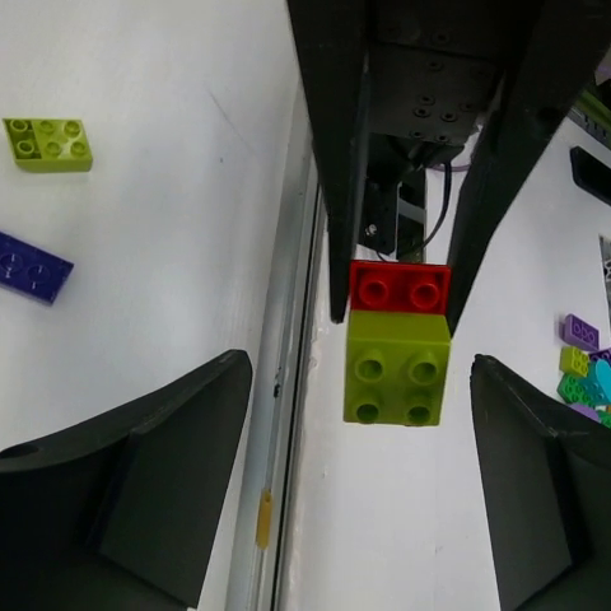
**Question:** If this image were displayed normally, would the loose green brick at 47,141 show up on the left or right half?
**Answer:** Left.

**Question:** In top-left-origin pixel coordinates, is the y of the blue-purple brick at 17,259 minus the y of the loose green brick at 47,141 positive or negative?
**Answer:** Positive.

